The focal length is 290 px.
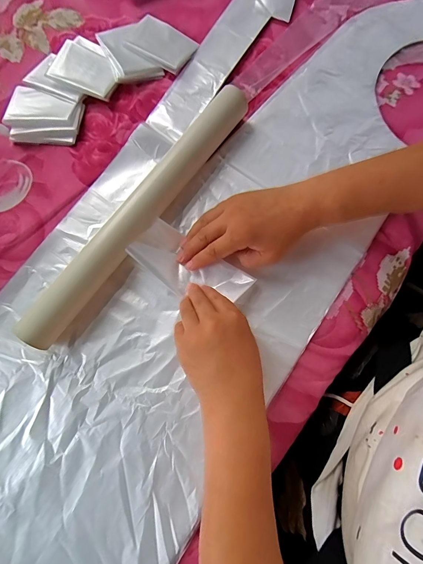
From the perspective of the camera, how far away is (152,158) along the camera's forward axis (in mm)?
354

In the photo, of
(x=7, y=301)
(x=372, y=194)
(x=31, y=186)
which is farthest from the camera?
(x=31, y=186)

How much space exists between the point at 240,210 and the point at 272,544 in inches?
10.79

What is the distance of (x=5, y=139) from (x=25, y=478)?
39.4 cm

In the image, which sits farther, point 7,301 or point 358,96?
point 358,96

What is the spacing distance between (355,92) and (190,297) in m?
0.335

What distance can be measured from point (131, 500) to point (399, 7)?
2.243ft

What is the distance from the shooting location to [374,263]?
0.327 metres

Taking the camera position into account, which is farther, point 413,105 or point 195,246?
point 413,105

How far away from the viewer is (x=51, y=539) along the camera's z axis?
26.9 cm

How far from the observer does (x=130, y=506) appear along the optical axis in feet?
0.911

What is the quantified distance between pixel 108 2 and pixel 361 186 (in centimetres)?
44.1

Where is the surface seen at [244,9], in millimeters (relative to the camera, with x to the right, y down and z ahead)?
(46, -374, 393)

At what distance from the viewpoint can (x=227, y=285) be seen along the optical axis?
31.1cm

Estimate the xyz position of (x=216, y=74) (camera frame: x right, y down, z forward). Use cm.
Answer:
(0.7, -27.1, 37.4)

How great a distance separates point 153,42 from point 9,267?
337 millimetres

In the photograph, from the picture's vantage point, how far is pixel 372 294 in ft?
1.056

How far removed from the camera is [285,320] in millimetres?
313

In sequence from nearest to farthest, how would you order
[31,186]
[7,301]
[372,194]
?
1. [372,194]
2. [7,301]
3. [31,186]

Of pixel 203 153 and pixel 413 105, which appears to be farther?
pixel 413 105

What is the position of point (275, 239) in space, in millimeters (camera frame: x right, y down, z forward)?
(63, -42, 282)

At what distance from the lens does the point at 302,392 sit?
301mm

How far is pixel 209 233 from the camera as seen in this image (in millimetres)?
295
